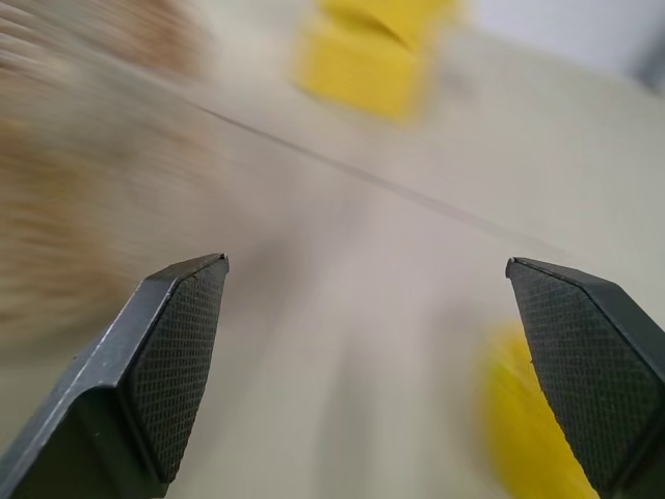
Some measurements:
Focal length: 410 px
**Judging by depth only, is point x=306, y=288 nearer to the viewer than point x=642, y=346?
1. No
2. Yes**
1

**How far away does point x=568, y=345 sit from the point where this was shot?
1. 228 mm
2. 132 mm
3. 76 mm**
3

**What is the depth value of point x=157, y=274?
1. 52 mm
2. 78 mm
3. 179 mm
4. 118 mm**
2

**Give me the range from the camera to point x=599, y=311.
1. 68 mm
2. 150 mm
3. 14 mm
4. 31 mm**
1

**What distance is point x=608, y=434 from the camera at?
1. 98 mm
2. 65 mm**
2

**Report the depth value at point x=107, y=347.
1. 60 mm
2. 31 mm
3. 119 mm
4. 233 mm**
1

